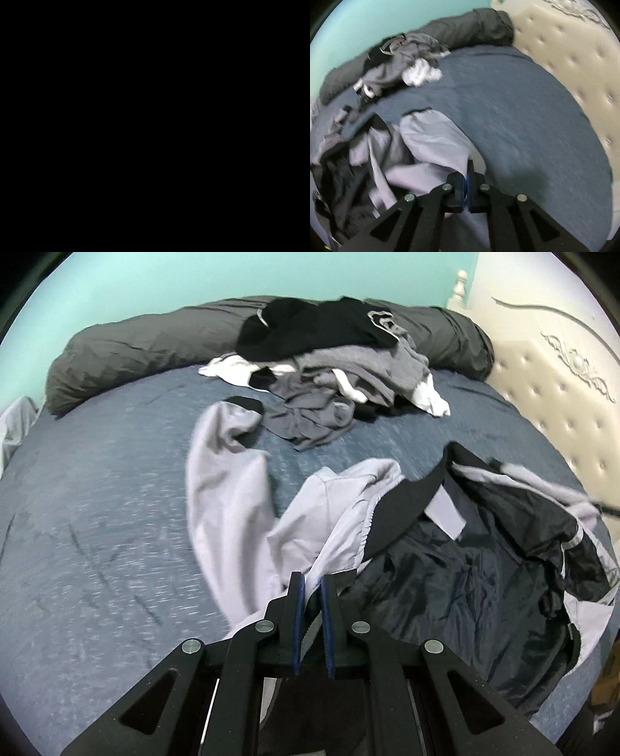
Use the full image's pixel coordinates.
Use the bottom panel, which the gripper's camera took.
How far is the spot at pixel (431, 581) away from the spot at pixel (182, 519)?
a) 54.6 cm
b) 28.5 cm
b
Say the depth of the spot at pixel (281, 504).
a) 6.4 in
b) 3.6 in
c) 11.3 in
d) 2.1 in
c
